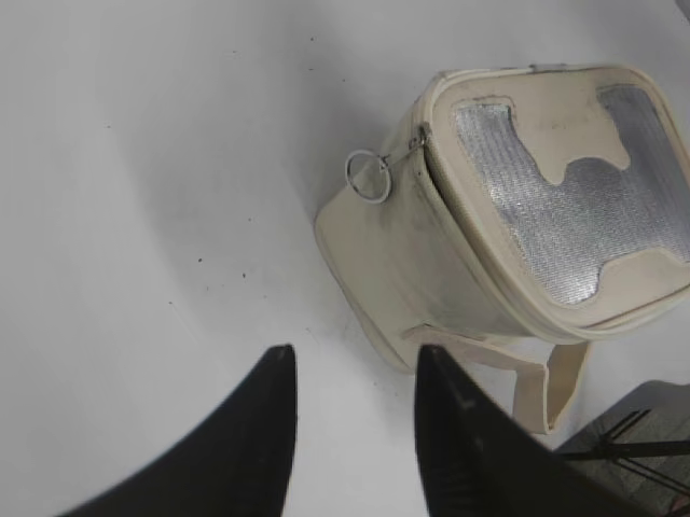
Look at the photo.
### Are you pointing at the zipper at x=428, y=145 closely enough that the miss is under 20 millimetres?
no

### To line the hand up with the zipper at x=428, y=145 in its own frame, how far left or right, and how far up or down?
right: 35 millimetres, then up: 29 millimetres

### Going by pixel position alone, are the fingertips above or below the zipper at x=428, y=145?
below

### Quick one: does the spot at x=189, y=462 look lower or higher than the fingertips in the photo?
lower

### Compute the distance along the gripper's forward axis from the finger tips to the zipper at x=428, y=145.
144 millimetres

